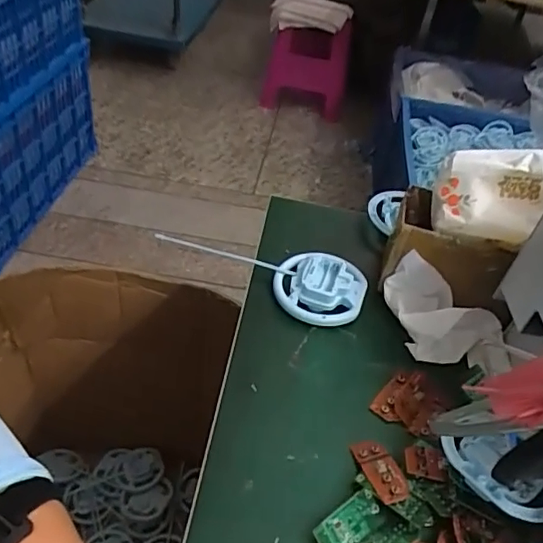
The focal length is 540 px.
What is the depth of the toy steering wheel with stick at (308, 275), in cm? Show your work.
Edges: (155, 237), (347, 261)
True span ≈ 22.2 cm
Apparent span = √((347 - 155)² + (261 - 237)²) = 193 px
Distance = focal length · true span / apparent span = 540 · 22.2 / 193 = 62.1 cm
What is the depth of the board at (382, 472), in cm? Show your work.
Edges: (363, 441), (401, 501)
True span ≈ 6.0 cm
Apparent span = √((401 - 363)² + (501 - 441)²) = 71 px
Distance = focal length · true span / apparent span = 540 · 6.0 / 71 = 45.6 cm
